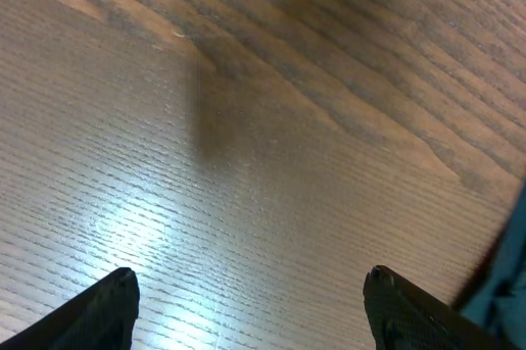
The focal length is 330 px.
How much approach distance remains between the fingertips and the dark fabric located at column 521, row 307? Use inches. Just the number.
4

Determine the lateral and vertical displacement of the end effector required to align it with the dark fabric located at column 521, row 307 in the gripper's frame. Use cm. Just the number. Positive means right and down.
19, 11

